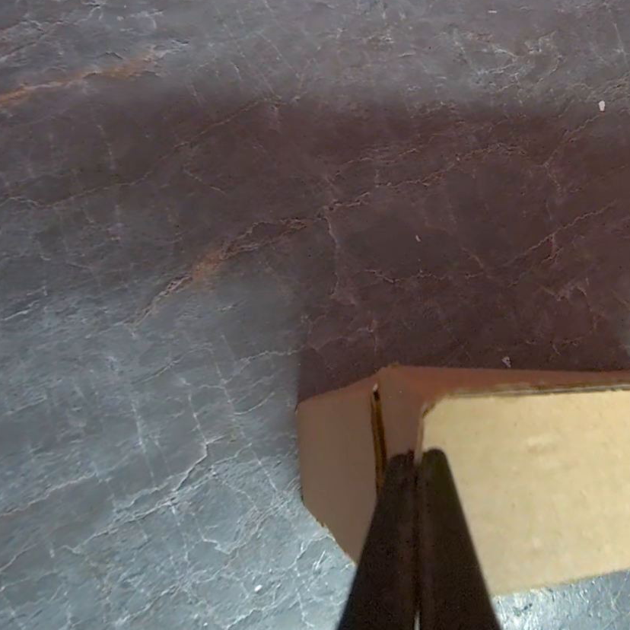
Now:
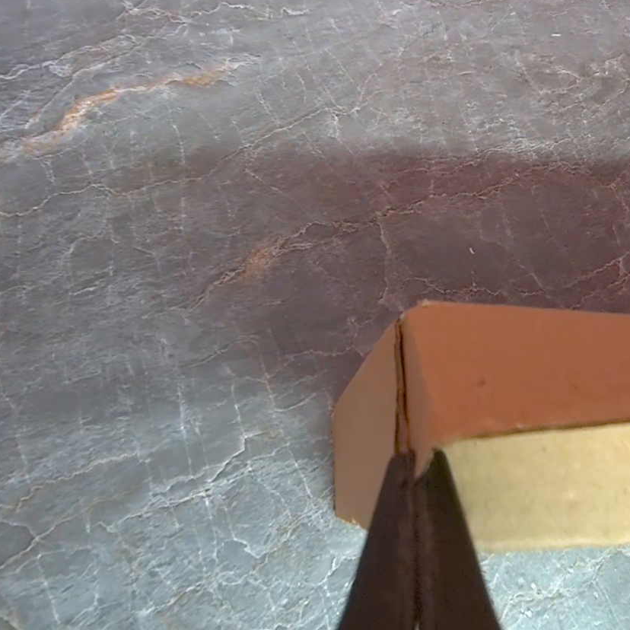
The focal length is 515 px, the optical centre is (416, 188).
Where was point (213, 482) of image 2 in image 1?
[178, 491]
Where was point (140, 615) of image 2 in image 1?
[116, 624]
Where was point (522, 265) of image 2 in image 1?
[465, 249]
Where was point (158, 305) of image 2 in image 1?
[101, 322]
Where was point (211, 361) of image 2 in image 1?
[164, 373]
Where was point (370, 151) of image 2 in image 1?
[313, 142]
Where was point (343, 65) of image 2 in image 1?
[279, 50]
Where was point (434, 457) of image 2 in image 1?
on the gripper
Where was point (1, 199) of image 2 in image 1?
out of view
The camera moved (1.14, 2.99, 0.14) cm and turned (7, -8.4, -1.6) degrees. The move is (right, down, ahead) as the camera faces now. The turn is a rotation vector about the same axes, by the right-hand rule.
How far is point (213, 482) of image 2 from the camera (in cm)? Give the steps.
In image 1: (178, 491)
Lens distortion: small, but non-square pixels can throw off triangulation
Depth ≈ 21.1 cm
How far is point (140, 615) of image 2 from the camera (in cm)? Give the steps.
In image 1: (116, 624)
Lens distortion: small, but non-square pixels can throw off triangulation
Depth ≈ 19.0 cm
